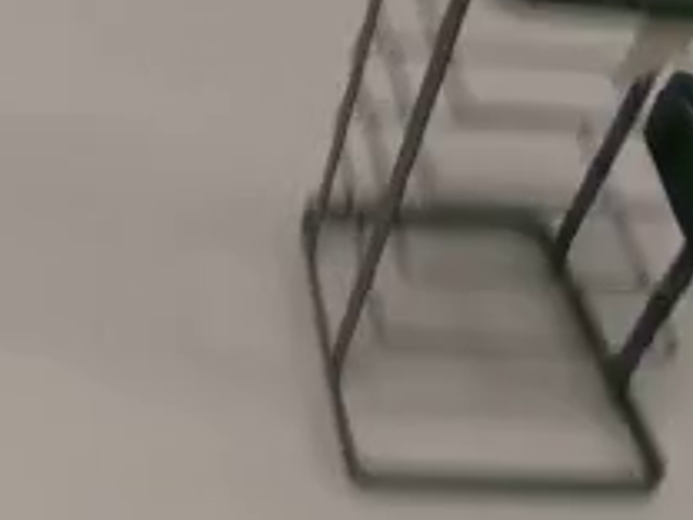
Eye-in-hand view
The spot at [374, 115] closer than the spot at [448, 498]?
nope
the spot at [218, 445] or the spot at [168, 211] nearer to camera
The spot at [218, 445] is closer to the camera.
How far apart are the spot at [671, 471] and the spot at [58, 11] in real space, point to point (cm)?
30 cm or so.
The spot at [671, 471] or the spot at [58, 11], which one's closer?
The spot at [671, 471] is nearer the lens.
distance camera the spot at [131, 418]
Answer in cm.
Around 34 cm.
